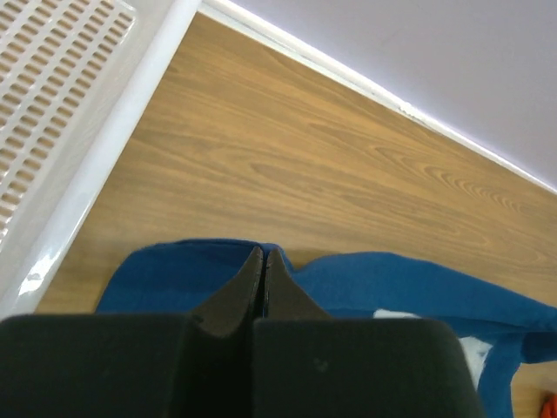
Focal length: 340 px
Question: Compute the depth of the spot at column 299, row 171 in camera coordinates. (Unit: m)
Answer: Approximately 0.364 meters.

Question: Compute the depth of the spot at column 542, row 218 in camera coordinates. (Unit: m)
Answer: Approximately 0.605 meters.

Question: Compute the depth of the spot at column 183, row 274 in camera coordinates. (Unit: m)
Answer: Approximately 0.272 meters.

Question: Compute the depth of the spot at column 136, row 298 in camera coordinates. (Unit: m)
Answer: Approximately 0.264 meters.

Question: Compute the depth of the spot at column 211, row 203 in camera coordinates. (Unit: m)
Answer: Approximately 0.311 meters.

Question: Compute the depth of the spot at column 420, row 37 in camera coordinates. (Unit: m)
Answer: Approximately 0.364 meters.

